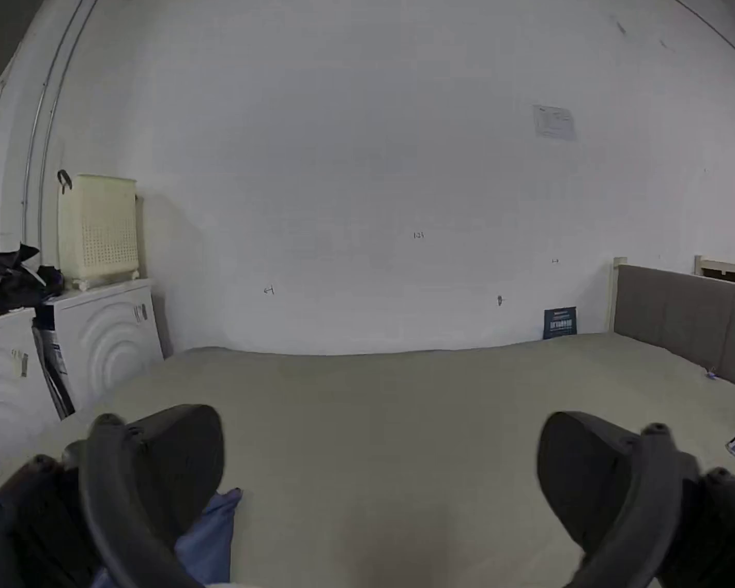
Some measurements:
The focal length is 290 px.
<question>Distance from camera to the point at (287, 350): does it exceed 81 centimetres?
(a) No
(b) Yes</question>
<answer>b</answer>
<question>Would you say the point at (238, 352) or the point at (469, 121) is farther from the camera?
(a) the point at (469, 121)
(b) the point at (238, 352)</question>
<answer>b</answer>
<question>Is the point at (501, 264) more distant from the camera than 80 centimetres?
(a) Yes
(b) No</question>
<answer>a</answer>
<question>distance from camera to the point at (314, 61)?
(a) 102.7 centimetres
(b) 70.4 centimetres
(c) 48.3 centimetres
(d) 33.1 centimetres</question>
<answer>a</answer>
